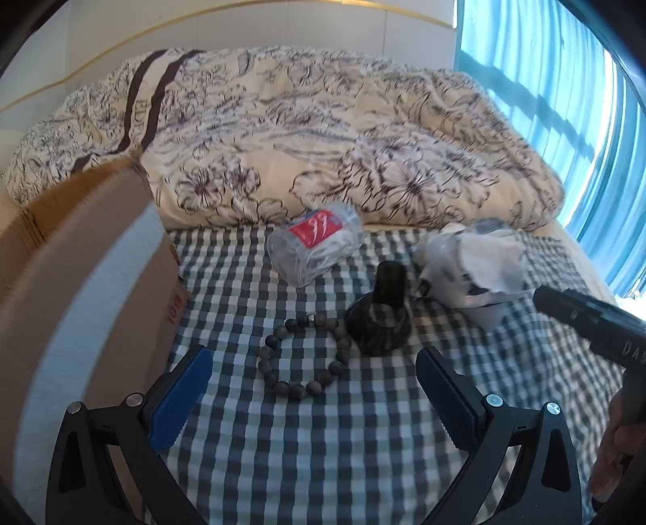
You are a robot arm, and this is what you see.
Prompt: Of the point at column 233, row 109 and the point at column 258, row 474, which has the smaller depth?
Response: the point at column 258, row 474

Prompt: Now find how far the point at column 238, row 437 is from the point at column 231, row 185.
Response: approx. 27.0 centimetres

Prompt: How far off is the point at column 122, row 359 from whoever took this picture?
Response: approx. 11.2 centimetres

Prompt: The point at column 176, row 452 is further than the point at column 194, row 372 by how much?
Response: approx. 3.5 centimetres

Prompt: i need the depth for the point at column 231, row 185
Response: approx. 28.2 centimetres

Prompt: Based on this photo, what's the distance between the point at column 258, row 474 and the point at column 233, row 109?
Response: approx. 59.0 centimetres

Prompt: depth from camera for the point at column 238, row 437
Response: approx. 14.4 centimetres

